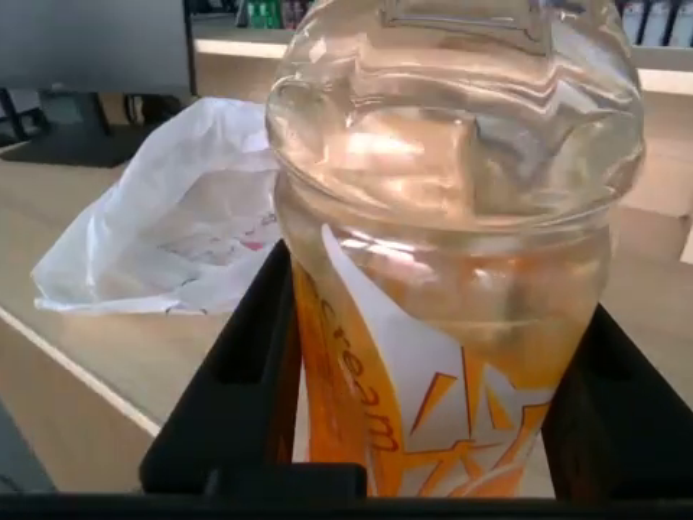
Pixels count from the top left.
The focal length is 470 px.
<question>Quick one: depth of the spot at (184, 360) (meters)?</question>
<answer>Around 0.389 meters</answer>
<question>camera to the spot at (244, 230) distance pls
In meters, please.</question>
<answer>Around 0.563 meters</answer>
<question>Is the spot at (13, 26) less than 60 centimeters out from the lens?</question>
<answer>Nope</answer>
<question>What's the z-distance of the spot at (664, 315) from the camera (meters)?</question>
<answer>Around 0.359 meters</answer>
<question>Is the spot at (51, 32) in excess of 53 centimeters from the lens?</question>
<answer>Yep</answer>
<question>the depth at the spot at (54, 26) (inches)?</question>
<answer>Around 32.5 inches</answer>
